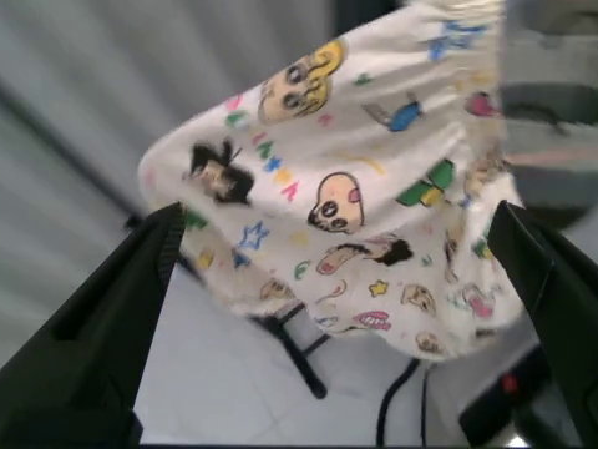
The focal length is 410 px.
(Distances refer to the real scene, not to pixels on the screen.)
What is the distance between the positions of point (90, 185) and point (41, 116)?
262 mm

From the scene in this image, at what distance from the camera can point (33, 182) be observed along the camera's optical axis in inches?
48.64

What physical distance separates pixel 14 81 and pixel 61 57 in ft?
0.441

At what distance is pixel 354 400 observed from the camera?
3.754 ft

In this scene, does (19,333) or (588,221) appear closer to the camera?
(588,221)

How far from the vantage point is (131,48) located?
1162 millimetres

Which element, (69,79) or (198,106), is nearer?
(69,79)

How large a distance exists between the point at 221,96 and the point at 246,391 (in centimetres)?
97.4

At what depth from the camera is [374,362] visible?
1186 millimetres

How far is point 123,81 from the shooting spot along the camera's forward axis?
1206 millimetres

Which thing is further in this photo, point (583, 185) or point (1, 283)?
point (1, 283)

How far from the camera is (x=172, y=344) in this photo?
58.15 inches

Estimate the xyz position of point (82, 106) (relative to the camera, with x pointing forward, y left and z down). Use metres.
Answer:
(1.188, 0.631, -0.344)

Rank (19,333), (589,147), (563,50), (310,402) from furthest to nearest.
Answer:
(19,333), (310,402), (563,50), (589,147)

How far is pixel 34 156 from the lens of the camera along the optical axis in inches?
47.12

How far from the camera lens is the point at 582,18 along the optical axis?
93.2 cm

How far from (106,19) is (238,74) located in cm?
42.2

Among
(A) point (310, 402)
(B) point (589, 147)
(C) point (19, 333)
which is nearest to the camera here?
(B) point (589, 147)

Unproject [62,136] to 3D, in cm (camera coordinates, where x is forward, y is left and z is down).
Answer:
(121.0, 70.2, -26.2)

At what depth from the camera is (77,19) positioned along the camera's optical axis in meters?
1.054

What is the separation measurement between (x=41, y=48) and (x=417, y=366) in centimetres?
132.2

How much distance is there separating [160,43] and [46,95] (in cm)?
34.7

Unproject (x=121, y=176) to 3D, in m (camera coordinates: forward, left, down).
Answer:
(1.382, 0.601, -0.163)
